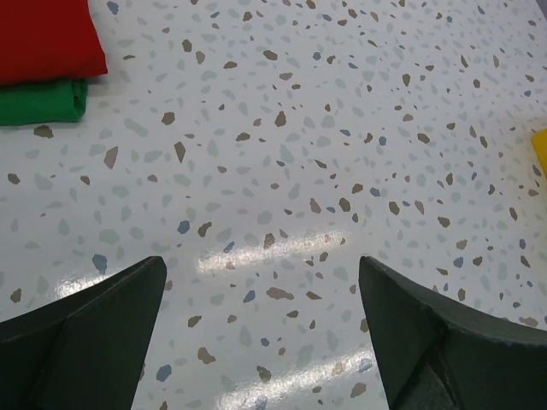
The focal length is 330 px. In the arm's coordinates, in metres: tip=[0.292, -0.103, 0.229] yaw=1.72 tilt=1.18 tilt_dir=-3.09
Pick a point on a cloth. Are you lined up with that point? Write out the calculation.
Cloth: at (49, 102)
Spot straight below the gripper: (220, 297)
Gap right in the image ≈ -0.188 m
Gap up in the image ≈ 0.188 m
Image right, in the arm's axes = (cos(yaw), sin(yaw)) = (cos(1.72), sin(1.72)) = (-0.149, 0.989)
Image up, in the arm's axes = (-sin(yaw), cos(yaw)) = (-0.989, -0.149)
Move = gap right * image right + gap up * image up = -0.188 * (-0.149, 0.989) + 0.188 * (-0.989, -0.149) = (-0.158, -0.214) m
New position = tip + move = (0.292, -0.103) + (-0.158, -0.214) = (0.134, -0.317) m
Length of the move = sqrt((-0.158)^2 + (-0.214)^2) = 0.266 m
Lined up (within 0.02 m)? 0.266 >= 0.02, so no
